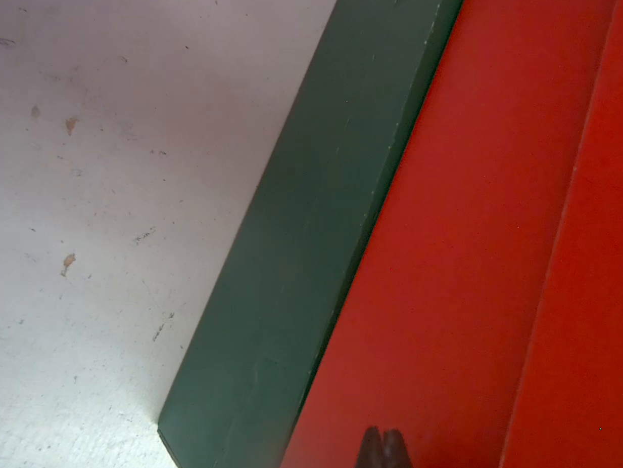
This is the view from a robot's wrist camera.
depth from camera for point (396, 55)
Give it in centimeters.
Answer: 18.3 cm
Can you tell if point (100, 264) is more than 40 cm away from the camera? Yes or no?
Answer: no
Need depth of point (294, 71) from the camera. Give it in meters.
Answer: 0.261 m
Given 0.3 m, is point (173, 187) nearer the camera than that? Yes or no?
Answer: yes
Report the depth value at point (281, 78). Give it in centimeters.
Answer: 25.6 cm
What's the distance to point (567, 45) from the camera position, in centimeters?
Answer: 10.8 cm
